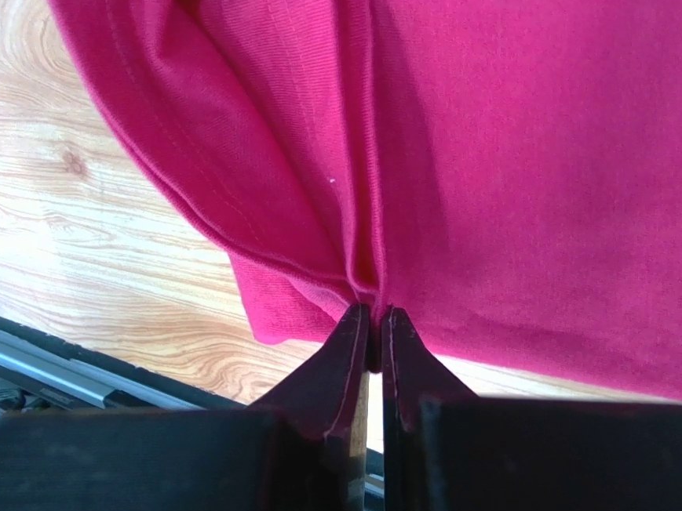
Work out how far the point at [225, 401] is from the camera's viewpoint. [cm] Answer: Looks like 26.1 centimetres.
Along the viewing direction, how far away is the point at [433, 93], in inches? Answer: Looks like 5.3 inches.
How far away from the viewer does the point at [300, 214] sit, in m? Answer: The point at [300, 214] sits about 0.167 metres away.
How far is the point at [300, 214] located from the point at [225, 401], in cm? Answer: Close to 13.7 centimetres.
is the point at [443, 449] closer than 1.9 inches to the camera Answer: Yes
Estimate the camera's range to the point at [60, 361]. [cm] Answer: I'd say 36.2 centimetres.
